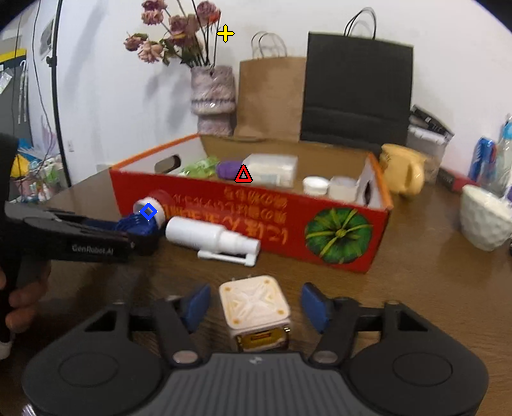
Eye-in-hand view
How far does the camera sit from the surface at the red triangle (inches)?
14.8 inches
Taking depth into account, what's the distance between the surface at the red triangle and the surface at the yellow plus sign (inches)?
22.1 inches
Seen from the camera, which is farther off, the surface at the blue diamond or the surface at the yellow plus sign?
the surface at the yellow plus sign
